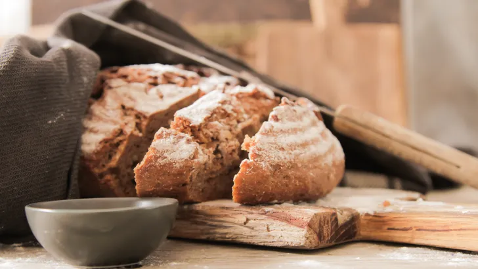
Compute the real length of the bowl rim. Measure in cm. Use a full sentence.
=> At full length, the bowl rim measures close to 10.1 cm.
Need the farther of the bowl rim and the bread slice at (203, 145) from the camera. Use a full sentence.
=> Between the bowl rim and the bread slice at (203, 145), the greater distance from the camera belongs to the bread slice.
